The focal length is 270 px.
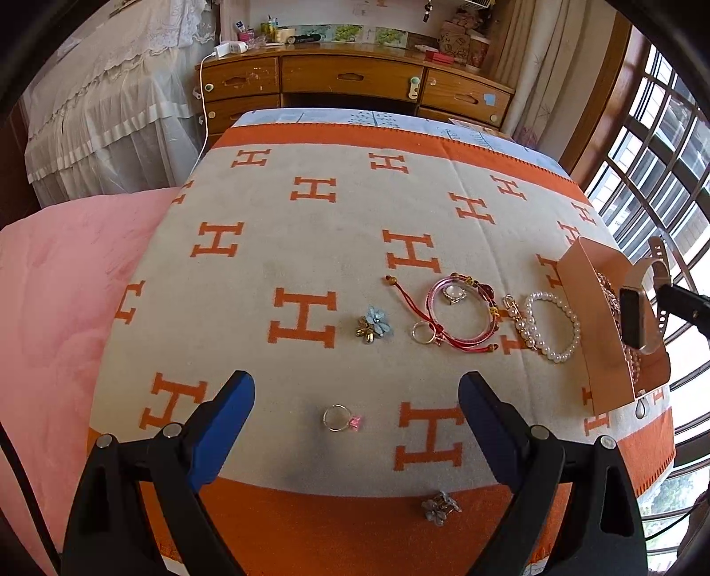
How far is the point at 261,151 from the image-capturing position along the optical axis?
1.002ft

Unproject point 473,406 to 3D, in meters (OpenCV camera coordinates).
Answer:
(0.048, 0.042, 0.096)

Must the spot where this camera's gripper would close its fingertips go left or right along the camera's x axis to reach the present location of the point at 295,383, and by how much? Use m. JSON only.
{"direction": "left", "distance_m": 0.036}

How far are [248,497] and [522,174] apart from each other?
51.8 centimetres

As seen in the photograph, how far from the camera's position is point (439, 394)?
167 millimetres

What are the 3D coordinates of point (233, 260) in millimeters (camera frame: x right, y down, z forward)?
(-99, -34, 210)

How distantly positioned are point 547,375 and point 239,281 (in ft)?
0.854

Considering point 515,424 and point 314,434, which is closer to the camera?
point 515,424

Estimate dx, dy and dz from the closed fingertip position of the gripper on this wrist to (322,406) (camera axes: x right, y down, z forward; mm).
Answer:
(-18, 30, 28)

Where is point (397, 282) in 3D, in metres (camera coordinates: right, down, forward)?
(0.035, -0.015, 0.211)

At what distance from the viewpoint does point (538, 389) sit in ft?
0.558

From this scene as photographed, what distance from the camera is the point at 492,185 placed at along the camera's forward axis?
12.09 inches

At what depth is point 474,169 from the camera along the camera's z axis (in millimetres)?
324

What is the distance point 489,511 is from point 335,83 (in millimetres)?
1086

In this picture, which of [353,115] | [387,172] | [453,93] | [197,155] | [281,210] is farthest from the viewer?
[197,155]

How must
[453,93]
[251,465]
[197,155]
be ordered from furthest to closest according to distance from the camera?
[197,155] → [453,93] → [251,465]

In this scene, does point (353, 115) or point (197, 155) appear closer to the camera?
point (353, 115)

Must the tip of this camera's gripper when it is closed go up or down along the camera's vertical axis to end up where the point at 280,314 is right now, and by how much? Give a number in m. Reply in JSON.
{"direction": "up", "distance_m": 0.025}

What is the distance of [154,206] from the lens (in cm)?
43.1

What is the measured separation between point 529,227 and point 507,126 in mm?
839

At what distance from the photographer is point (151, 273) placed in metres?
0.197

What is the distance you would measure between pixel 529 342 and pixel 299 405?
0.182 metres

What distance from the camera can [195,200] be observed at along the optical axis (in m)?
0.248

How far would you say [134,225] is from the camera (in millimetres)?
402

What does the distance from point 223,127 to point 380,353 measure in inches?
44.26

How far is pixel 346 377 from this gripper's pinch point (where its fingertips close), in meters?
0.042

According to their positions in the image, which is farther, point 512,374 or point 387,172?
point 387,172
